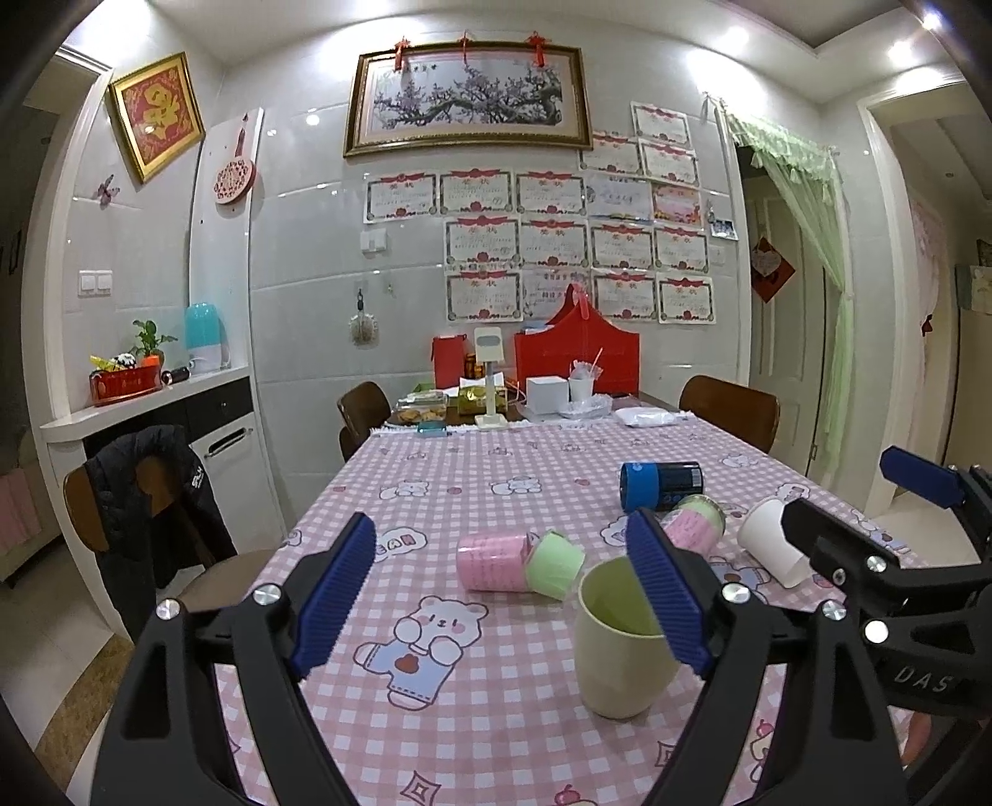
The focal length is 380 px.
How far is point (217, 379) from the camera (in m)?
1.117
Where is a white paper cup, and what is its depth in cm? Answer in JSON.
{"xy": [762, 538], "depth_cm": 32.2}
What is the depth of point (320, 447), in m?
1.461
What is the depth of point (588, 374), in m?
1.046
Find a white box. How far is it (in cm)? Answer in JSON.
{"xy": [545, 390], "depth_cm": 103.0}
